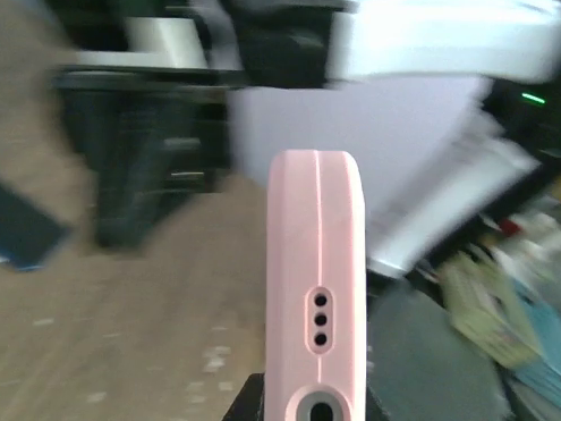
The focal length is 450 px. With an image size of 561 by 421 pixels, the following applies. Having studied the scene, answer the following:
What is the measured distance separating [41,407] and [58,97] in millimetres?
240

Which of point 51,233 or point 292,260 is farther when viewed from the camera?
point 51,233

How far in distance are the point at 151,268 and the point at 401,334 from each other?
1.496 feet

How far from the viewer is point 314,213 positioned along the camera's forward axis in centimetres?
6.6

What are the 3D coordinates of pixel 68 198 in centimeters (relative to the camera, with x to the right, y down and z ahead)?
(-23.0, -1.3, 49.3)

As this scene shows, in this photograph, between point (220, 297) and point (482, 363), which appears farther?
point (482, 363)

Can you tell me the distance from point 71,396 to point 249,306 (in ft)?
0.80

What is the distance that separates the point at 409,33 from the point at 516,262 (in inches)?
50.58

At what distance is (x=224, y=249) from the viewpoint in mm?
603

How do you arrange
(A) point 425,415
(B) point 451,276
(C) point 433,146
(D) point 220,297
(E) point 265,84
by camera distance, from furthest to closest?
1. (B) point 451,276
2. (C) point 433,146
3. (A) point 425,415
4. (D) point 220,297
5. (E) point 265,84

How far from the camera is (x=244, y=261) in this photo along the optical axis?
0.61 metres

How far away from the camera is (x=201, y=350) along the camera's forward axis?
462mm

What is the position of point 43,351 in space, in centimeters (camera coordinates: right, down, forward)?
(-19.2, 11.4, 36.2)

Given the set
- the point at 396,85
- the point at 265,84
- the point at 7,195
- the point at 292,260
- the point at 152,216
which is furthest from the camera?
the point at 396,85

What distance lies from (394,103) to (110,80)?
595 millimetres

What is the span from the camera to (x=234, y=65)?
0.968ft

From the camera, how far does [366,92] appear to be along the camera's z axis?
29.22 inches

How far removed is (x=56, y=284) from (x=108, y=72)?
0.25 m

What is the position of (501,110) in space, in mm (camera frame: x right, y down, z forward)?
(200, -90, 397)

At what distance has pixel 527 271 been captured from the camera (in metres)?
1.37

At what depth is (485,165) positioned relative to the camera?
0.41m

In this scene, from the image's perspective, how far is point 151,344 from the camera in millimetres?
429

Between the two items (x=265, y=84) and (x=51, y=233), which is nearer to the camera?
(x=265, y=84)
